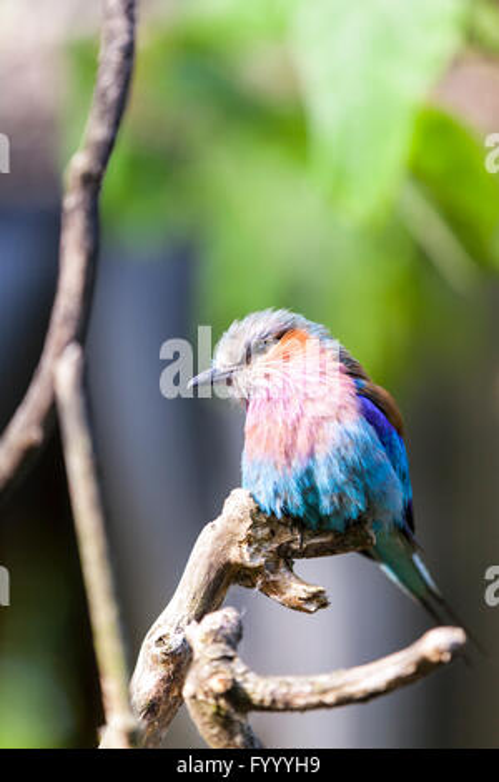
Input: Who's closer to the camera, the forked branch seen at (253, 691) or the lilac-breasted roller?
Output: the forked branch
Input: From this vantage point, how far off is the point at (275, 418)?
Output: 118.5 cm
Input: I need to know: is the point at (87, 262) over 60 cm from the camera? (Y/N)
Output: Y
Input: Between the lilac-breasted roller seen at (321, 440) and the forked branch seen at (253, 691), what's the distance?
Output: 25.4 cm
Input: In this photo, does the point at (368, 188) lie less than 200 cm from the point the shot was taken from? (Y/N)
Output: Y
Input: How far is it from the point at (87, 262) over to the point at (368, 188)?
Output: 59.9 cm
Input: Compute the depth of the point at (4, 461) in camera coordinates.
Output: 109.0 cm
